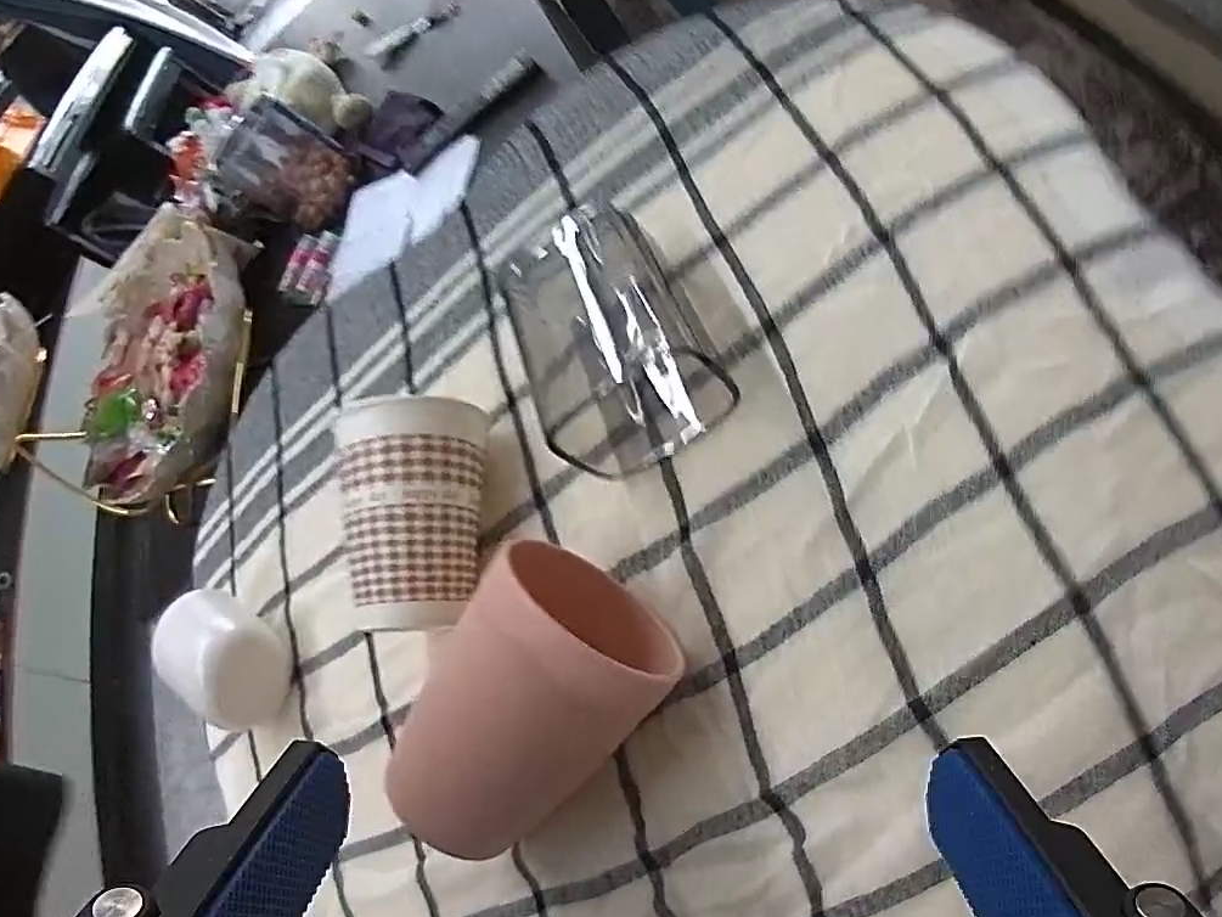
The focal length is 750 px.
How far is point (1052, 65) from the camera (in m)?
0.732
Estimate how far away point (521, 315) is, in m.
0.285
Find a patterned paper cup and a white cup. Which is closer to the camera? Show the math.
Patterned paper cup: pixel (415, 507), depth: about 28.9 cm
White cup: pixel (220, 659), depth: about 33.8 cm
Depths: 28.9 < 33.8
Closer to the camera: patterned paper cup
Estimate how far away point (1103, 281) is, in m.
0.217
